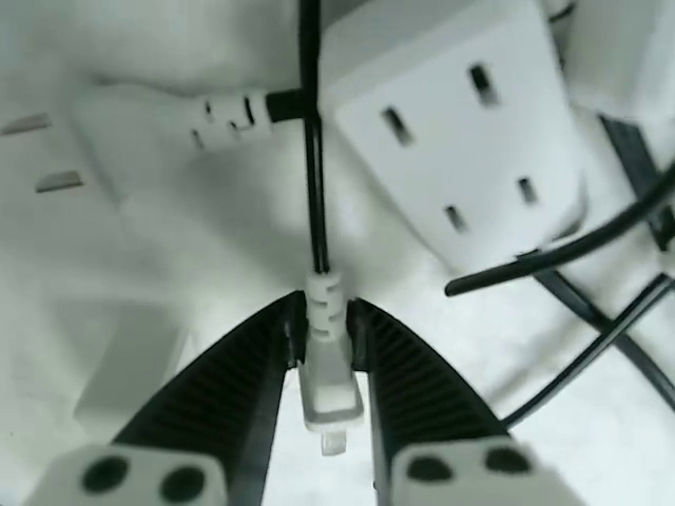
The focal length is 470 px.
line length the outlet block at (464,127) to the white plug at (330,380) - 7.2 cm
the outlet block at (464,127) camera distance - 6.6 cm
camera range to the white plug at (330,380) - 11.5 cm
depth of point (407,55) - 6.0 cm
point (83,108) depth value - 9.2 cm
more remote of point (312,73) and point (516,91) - point (312,73)
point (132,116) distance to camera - 9.2 cm
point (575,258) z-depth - 8.2 cm
